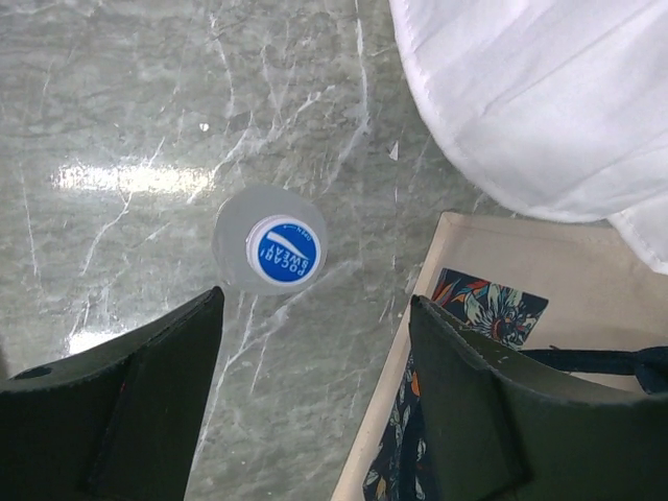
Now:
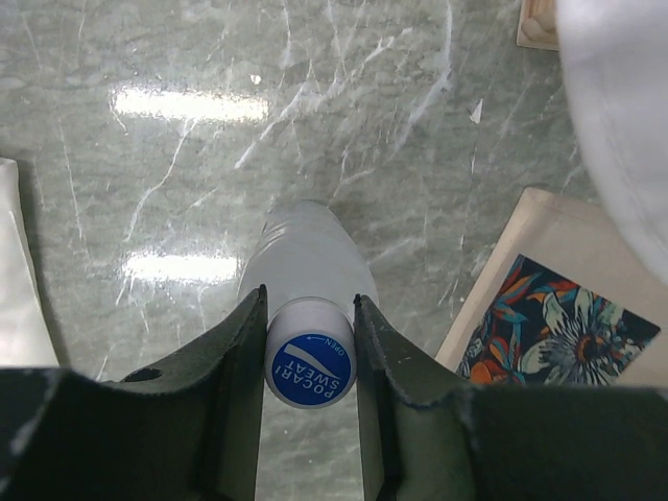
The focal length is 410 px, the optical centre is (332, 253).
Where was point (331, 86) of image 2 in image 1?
[270, 131]
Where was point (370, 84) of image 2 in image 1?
[303, 129]
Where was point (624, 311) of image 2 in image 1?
[523, 293]
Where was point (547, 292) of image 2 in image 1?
[466, 293]
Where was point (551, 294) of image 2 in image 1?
[469, 294]
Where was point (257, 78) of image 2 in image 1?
[205, 126]
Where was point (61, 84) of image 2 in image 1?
[24, 132]
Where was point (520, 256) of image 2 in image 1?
[443, 269]
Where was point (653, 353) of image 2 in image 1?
[544, 320]
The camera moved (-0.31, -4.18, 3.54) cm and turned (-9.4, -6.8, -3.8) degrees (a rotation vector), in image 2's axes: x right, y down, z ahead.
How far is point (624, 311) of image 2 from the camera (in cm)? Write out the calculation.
In image 1: (523, 293)
Lens distortion: small
With the camera's turn undone = (523, 293) rotated by (9.4, 6.8, 3.8) degrees = (584, 241)
Disparity in y = 241 - 311 = -70 px
Pixels from centre = 241 - 253 = -12 px
Depth = (focal length * move down - pixels from centre * move ahead) / disparity = (410 * (-4.18) - (-12) * 3.54) / (-70) = (-1713.8 - (-42.48)) / (-70) = -1671.32 / (-70) = 23.9 cm
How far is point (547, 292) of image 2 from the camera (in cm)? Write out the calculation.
In image 1: (466, 293)
Lens distortion: small
With the camera's turn undone = (466, 293) rotated by (9.4, 6.8, 3.8) degrees = (521, 237)
Disparity in y = 237 - 292 = -55 px
Pixels from centre = 237 - 253 = -16 px
Depth = (focal length * move down - pixels from centre * move ahead) / disparity = (410 * (-4.18) - (-16) * 3.54) / (-55) = (-1713.8 - (-56.64)) / (-55) = -1657.16 / (-55) = 30.1 cm
